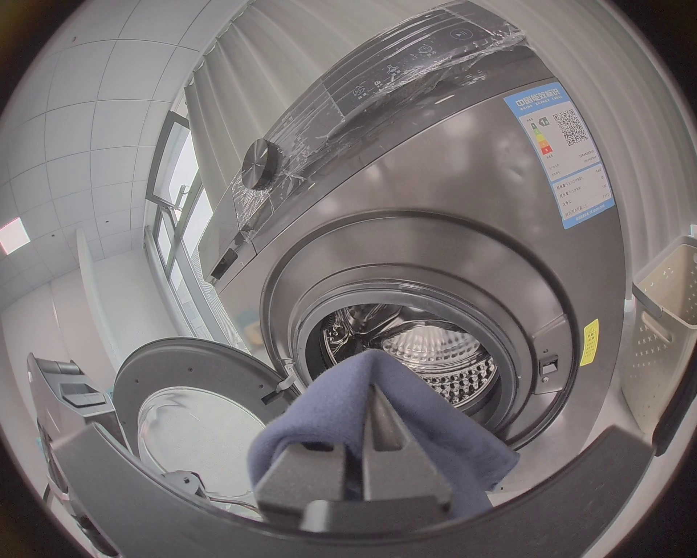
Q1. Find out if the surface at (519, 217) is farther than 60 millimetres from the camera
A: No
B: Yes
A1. B: Yes

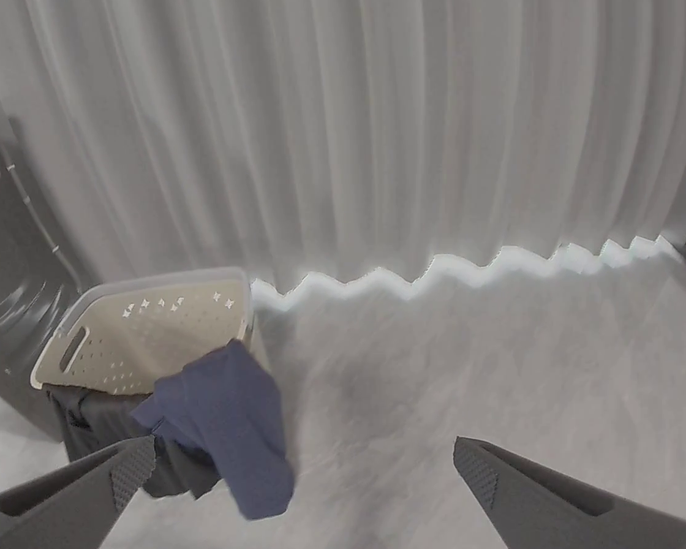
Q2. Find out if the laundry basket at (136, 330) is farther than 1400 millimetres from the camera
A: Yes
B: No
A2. B: No

